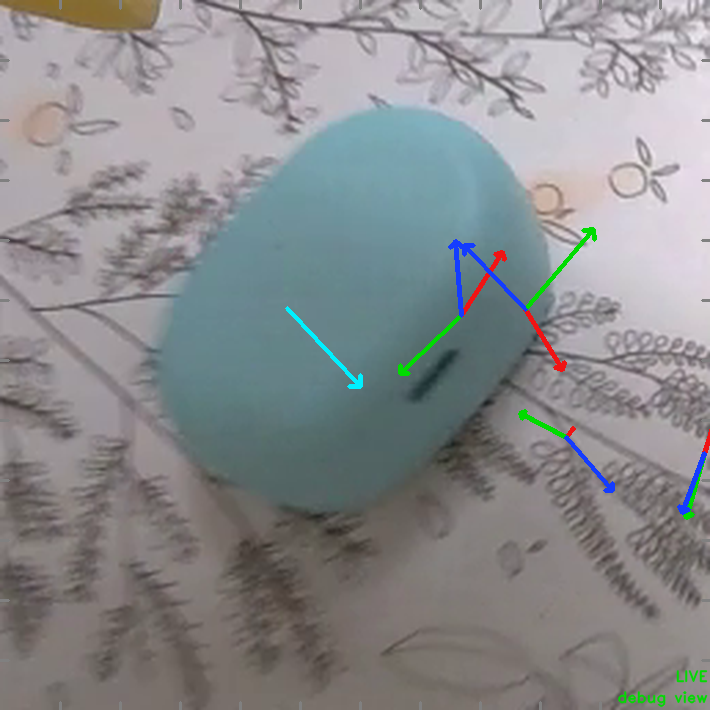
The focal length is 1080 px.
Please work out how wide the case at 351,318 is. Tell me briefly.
The real width of the case at 351,318 is roughly 5.9 centimetres.
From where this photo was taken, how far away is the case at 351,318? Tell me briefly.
From the lens, the case at 351,318 is about 13.9 centimetres away.
